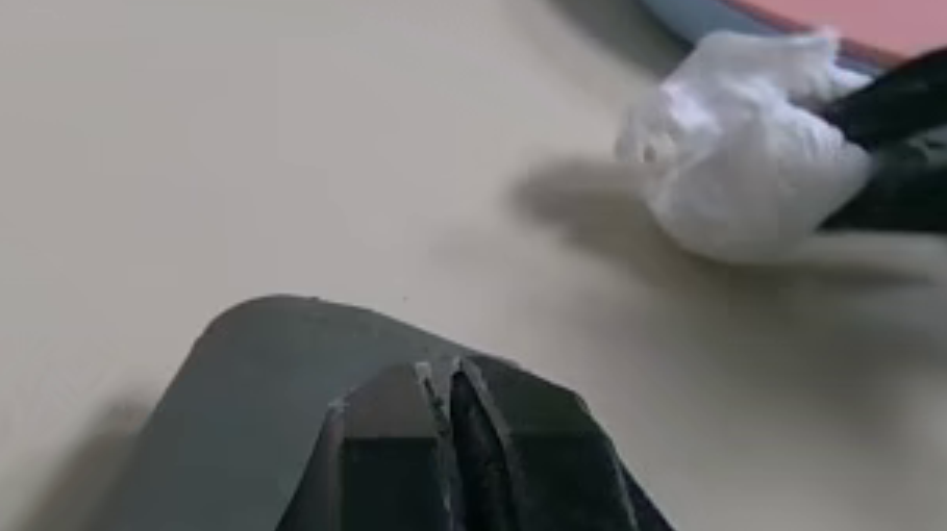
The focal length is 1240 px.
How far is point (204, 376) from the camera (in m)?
0.183
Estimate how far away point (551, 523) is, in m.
0.070
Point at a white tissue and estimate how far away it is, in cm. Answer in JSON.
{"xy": [742, 170], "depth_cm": 25.5}
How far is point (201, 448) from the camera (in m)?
0.171
